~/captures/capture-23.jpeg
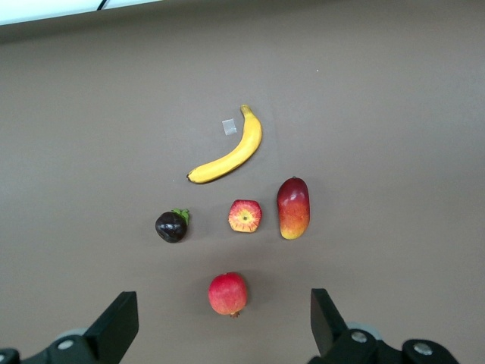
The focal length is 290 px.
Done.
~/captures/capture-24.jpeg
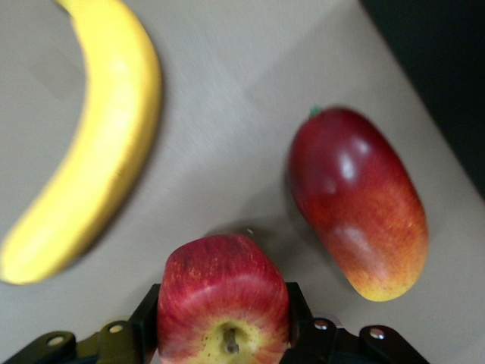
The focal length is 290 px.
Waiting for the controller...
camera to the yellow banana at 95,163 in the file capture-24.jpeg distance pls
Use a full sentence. Looking through the camera, the yellow banana at 95,163 in the file capture-24.jpeg is about 16.1 cm away.
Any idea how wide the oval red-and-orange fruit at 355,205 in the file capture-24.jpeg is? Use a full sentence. For the oval red-and-orange fruit at 355,205 in the file capture-24.jpeg, the width is 5.9 cm.
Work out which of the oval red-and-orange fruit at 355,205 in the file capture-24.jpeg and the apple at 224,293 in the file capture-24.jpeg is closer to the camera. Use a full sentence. Between the apple at 224,293 in the file capture-24.jpeg and the oval red-and-orange fruit at 355,205 in the file capture-24.jpeg, the nearer to the camera turns out to be the apple.
